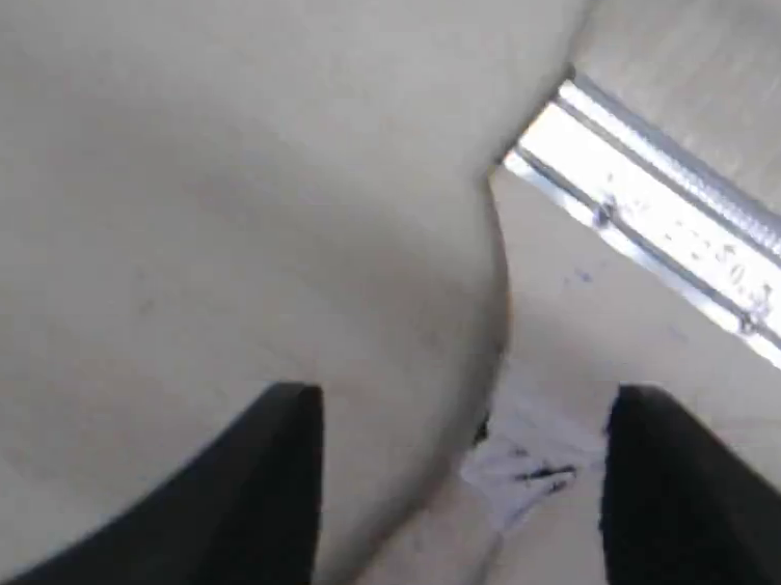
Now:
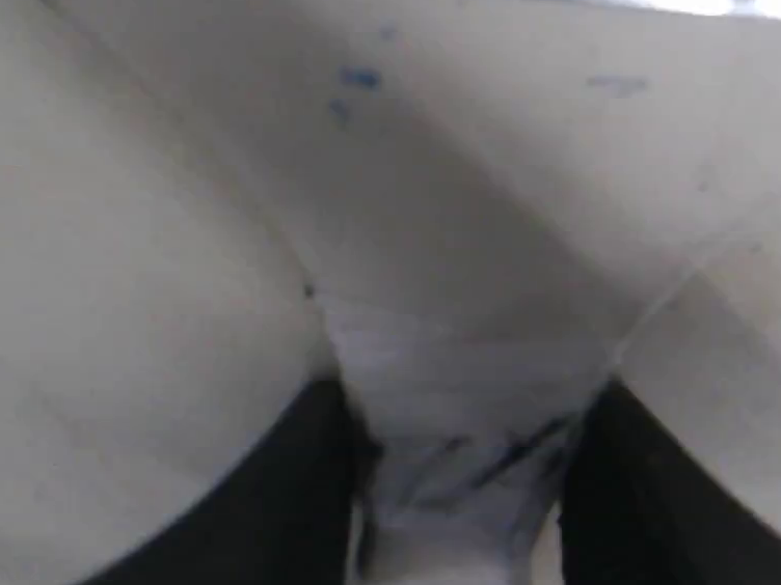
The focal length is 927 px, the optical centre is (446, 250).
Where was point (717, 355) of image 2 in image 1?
out of view
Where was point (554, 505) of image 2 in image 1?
on the gripper
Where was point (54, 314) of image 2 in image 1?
out of view
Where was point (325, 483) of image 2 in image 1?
on the gripper
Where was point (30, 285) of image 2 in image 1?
out of view
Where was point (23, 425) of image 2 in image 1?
out of view
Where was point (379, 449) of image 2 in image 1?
on the gripper
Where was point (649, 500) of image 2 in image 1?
on the gripper
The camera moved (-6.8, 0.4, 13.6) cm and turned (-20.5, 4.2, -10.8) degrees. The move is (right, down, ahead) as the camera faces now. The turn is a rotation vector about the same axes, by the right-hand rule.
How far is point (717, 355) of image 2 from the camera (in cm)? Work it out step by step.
Match in image 1: out of view, so can't triangulate
Depth ≈ 11.2 cm
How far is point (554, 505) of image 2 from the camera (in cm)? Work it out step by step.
Match in image 1: it moves with the camera, so can't triangulate
Depth ≈ 8.6 cm
